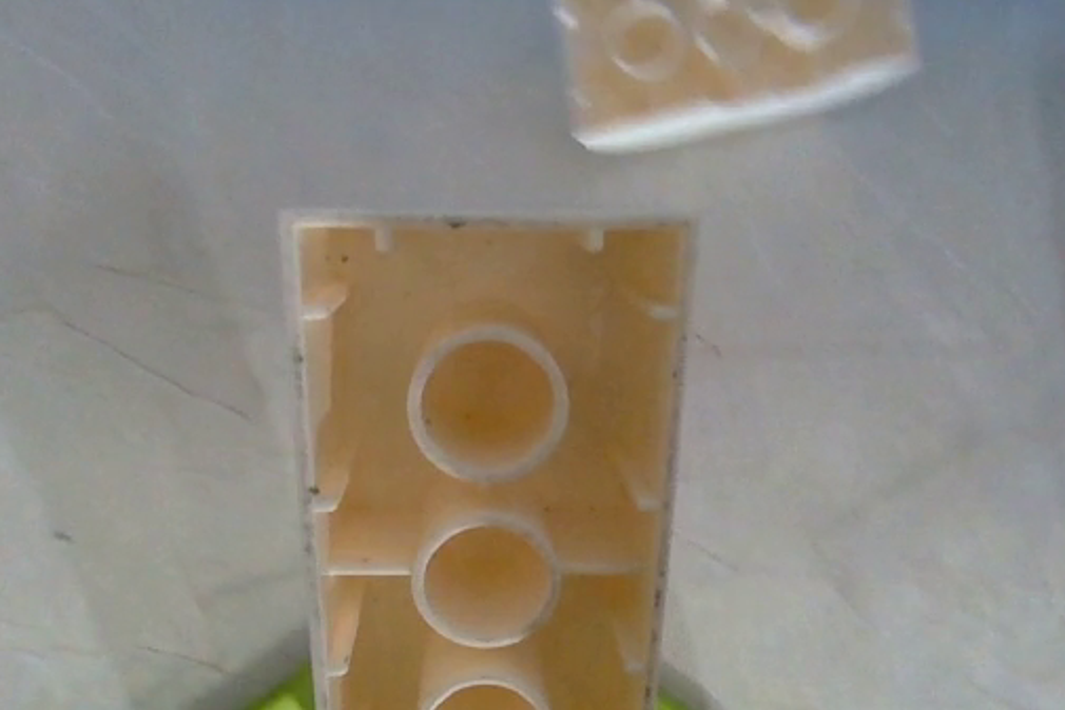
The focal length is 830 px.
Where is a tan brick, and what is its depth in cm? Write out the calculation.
Location: (486, 584)
Endpoints: (309, 541), (665, 546)
Size in pixels = √((665 - 309)² + (546 - 541)²) = 356 px
True size ≈ 3.1 cm
Depth = focal length × true size / size in pixels = 830 × 3.1 / 356 = 7.2 cm
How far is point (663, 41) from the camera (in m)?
0.160
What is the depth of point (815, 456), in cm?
18.7
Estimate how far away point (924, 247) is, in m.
0.178
